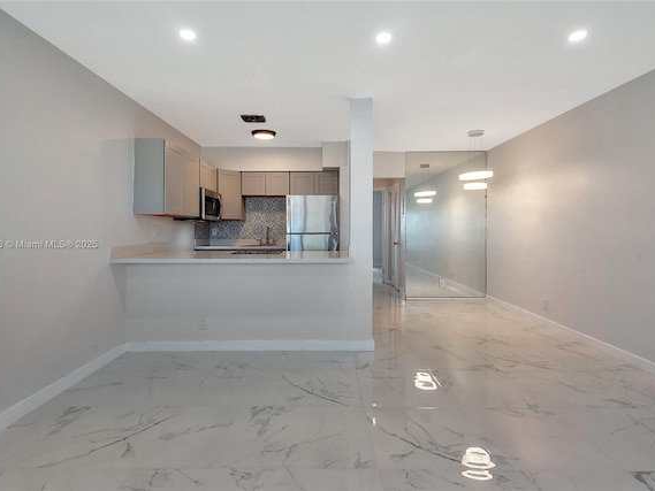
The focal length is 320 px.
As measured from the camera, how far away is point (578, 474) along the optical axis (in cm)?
156

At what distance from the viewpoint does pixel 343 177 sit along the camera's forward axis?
15.7ft

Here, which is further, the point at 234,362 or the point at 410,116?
the point at 410,116

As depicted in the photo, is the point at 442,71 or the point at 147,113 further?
the point at 147,113

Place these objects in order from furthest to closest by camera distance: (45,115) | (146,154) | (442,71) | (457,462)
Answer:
1. (146,154)
2. (442,71)
3. (45,115)
4. (457,462)

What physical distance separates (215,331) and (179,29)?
2475 mm

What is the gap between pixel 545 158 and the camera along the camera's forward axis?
3912 mm

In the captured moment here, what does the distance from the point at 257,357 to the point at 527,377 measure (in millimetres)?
2285

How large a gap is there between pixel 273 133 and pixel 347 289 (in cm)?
238

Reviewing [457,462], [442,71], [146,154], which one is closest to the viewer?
[457,462]

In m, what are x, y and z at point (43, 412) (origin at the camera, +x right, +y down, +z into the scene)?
(-1.85, 1.08, 2.00)

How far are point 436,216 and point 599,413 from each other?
3.99m

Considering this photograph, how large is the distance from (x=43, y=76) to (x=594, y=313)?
5049 millimetres

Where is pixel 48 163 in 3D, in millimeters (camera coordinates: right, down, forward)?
(-1909, -559, 2112)

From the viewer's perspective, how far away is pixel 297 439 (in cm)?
177

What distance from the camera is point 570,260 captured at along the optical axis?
3.53 metres

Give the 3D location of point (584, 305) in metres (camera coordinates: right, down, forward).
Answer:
(2.65, 0.62, 3.36)

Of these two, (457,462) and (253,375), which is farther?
(253,375)

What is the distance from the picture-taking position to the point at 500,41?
2185 mm

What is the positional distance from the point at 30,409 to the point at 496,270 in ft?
18.3

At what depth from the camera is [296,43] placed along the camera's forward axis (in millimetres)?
2171

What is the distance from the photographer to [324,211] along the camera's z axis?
472cm

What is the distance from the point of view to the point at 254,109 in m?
3.36
